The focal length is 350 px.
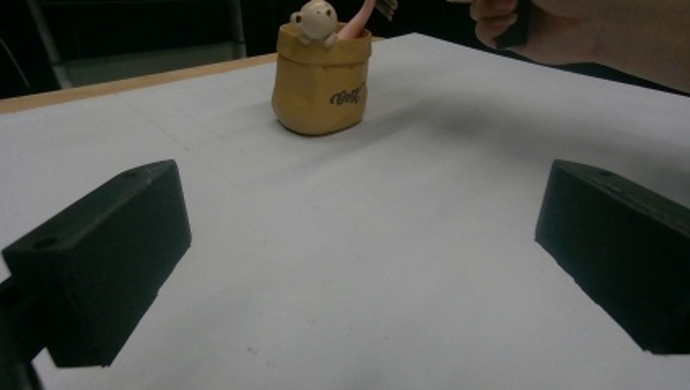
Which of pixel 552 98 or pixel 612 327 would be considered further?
pixel 552 98

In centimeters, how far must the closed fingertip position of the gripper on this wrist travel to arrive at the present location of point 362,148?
18.7

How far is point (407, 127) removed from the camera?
33.3 cm

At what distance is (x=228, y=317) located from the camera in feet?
0.51

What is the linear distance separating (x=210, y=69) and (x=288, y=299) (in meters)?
0.39

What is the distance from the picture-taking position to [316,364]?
141 millimetres

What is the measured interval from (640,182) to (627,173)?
14 mm

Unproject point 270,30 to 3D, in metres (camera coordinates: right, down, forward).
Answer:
(-0.367, -0.815, 1.729)

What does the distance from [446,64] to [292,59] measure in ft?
1.05

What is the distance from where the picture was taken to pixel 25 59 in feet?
4.05

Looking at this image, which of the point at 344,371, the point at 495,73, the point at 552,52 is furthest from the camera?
the point at 495,73

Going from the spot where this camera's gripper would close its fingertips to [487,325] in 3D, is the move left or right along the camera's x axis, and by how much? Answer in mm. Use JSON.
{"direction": "right", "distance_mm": 60}

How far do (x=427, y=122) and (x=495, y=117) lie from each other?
8.0cm

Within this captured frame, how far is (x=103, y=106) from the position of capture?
324 millimetres

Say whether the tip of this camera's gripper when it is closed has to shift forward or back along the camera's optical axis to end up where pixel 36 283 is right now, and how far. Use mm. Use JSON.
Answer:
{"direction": "back", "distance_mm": 53}

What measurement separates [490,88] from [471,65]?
9.5 centimetres

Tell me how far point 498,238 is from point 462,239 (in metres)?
0.02

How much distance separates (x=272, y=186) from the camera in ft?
0.79

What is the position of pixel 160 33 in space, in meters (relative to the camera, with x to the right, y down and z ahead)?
(-0.820, -0.719, 1.550)

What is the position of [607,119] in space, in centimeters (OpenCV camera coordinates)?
(28.5, -8.3, 38.1)

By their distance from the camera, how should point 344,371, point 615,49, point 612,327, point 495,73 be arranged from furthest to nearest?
point 495,73, point 615,49, point 612,327, point 344,371

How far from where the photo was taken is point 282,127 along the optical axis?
12.39 inches

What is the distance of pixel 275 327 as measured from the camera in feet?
0.50

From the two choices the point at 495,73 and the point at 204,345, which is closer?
the point at 204,345

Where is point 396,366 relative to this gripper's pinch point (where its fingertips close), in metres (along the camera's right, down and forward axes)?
(0.016, 0.074, 0.035)

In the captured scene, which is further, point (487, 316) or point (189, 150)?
point (189, 150)

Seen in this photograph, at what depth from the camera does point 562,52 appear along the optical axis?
0.28 m
